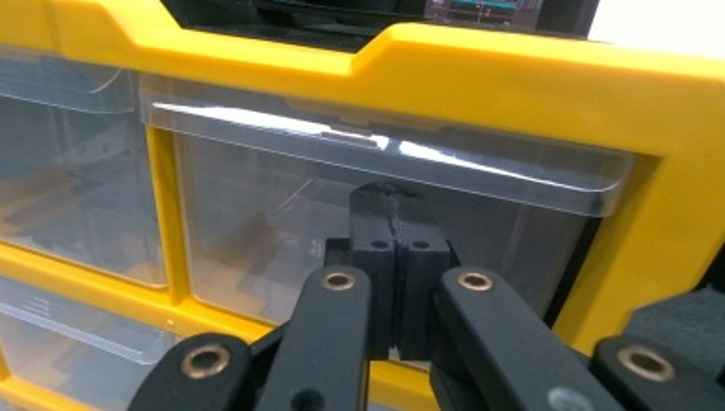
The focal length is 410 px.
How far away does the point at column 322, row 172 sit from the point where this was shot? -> about 96 millimetres
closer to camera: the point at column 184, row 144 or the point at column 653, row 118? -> the point at column 653, row 118
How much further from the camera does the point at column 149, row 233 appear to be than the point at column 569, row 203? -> about 49 millimetres
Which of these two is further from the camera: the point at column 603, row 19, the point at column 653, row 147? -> the point at column 603, row 19
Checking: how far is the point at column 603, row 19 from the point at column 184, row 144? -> about 1515 millimetres
